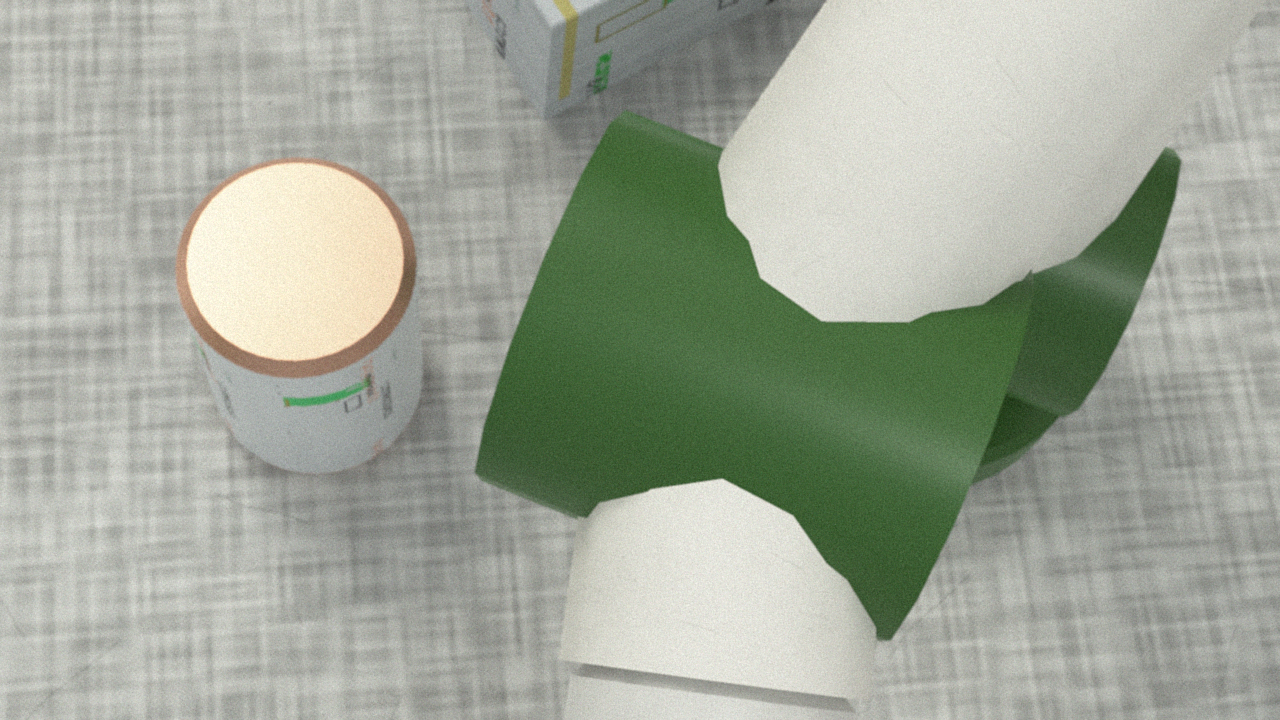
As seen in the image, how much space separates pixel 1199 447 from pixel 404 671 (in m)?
0.303

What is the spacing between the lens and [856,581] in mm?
423

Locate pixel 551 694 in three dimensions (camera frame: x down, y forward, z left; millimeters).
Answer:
(115, 679, 30)

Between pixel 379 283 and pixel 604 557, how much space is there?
0.669 ft

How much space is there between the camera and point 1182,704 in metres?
0.697

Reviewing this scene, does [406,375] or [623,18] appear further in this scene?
[623,18]

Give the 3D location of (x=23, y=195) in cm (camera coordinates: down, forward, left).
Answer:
(-6.1, 72.6, 22.7)

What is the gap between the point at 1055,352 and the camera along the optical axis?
1.982 ft

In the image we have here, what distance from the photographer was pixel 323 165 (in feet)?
2.036

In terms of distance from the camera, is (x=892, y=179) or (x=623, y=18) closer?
(x=892, y=179)

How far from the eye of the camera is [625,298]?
41.2cm

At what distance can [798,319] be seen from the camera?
0.413m

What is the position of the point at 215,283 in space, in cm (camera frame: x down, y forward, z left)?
(-2.3, 60.3, 13.0)

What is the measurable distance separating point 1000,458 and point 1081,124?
11.85 inches

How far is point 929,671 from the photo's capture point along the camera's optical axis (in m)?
0.693

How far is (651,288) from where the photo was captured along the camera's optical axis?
0.413 meters

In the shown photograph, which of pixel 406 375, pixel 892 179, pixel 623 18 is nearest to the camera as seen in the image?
pixel 892 179

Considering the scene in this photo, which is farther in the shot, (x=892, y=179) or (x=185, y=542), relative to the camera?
(x=185, y=542)

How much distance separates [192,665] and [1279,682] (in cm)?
38.2

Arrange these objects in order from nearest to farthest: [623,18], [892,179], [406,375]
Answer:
[892,179]
[406,375]
[623,18]

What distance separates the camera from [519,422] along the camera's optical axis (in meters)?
0.423

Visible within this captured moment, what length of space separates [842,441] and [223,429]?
0.348m

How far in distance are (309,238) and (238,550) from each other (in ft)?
0.440
